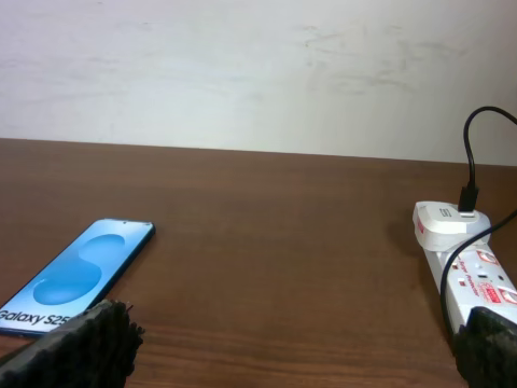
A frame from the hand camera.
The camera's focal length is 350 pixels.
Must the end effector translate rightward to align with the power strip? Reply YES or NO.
YES

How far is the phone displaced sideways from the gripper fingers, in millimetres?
Left by 212 mm

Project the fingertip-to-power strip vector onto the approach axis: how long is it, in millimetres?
180 mm

